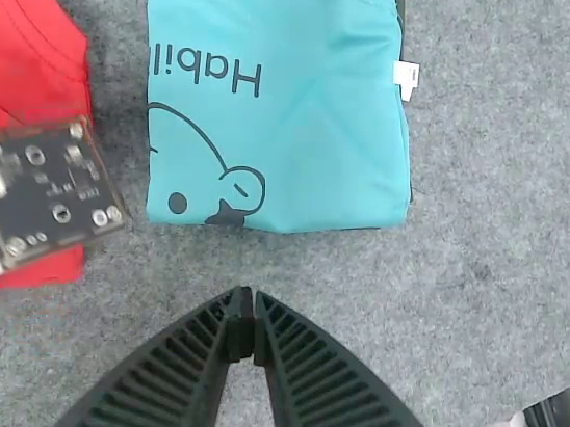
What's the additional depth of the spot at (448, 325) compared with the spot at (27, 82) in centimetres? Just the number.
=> 8
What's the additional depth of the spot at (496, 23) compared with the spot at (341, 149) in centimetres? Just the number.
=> 9
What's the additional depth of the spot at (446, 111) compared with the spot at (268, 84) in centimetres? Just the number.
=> 6
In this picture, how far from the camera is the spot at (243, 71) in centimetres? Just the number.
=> 27
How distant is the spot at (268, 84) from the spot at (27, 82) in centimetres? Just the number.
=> 13
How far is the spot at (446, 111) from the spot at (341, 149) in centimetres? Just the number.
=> 12
